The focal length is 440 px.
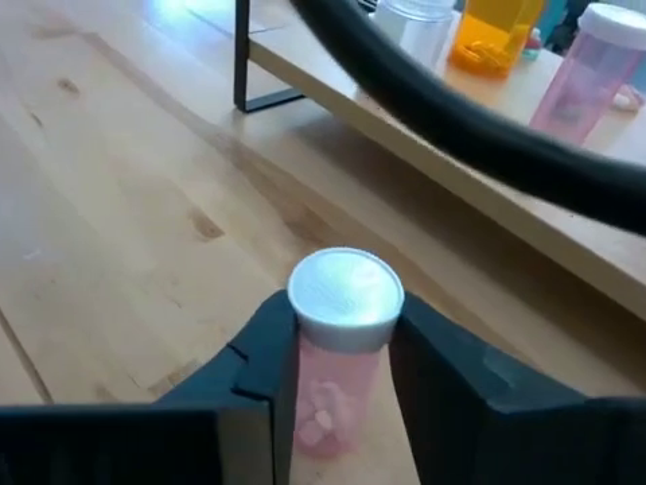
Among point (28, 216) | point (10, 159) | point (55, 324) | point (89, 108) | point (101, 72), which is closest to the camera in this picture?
point (55, 324)

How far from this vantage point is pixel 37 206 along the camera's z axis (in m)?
0.188

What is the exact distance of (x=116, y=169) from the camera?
21.5cm

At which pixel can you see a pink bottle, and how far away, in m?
(335,357), 0.096 m

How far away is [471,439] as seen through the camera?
2.55 inches

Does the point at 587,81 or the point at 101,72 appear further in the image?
the point at 101,72

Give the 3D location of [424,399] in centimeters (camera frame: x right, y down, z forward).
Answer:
(1.9, 2.9, 8.2)

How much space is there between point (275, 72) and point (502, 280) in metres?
0.159

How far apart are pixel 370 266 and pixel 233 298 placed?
0.083 meters

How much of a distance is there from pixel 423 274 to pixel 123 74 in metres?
0.230

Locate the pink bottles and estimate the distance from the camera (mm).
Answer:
(591, 74), 160 mm

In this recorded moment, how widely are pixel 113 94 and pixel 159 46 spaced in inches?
3.23

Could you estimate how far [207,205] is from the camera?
0.678 feet

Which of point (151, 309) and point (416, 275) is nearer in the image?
point (151, 309)

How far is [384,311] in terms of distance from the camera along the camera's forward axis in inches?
3.72

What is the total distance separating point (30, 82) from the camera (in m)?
0.258

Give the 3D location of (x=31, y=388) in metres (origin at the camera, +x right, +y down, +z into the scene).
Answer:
(-0.091, 0.046, 0.134)

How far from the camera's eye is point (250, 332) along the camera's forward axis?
0.080m

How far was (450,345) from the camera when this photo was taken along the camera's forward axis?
7.7 cm
